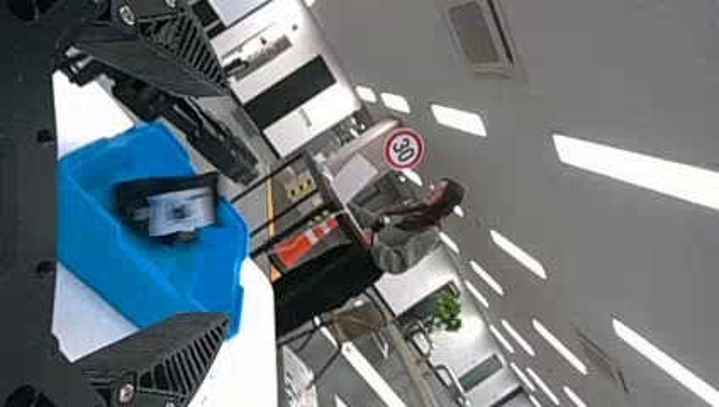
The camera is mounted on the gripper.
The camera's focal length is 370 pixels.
- Can you see a pale label? (Y/N)
- Y
- is there a black package here
(Y/N)
- Y
